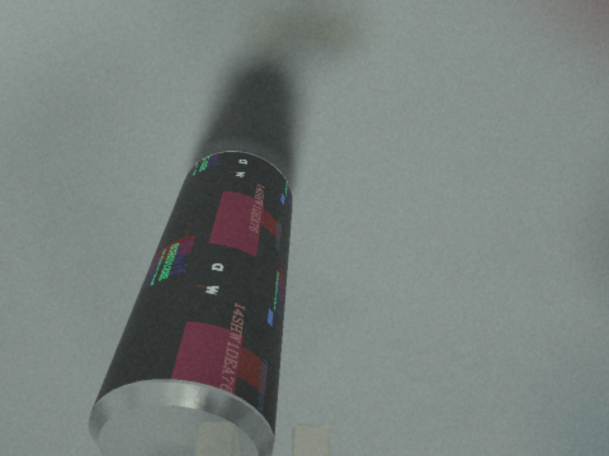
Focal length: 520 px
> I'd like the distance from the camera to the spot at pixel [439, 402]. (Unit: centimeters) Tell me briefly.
It's 34.8 centimetres away.
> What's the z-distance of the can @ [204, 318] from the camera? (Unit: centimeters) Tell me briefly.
15.3 centimetres.
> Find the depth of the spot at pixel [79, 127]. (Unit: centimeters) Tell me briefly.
Depth: 23.5 centimetres.
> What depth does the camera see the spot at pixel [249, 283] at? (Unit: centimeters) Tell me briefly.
17.3 centimetres.
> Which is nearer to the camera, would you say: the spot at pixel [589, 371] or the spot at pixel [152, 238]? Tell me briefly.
I'd say the spot at pixel [152, 238].
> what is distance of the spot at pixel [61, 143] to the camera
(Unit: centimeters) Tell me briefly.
The spot at pixel [61, 143] sits about 24.1 centimetres away.
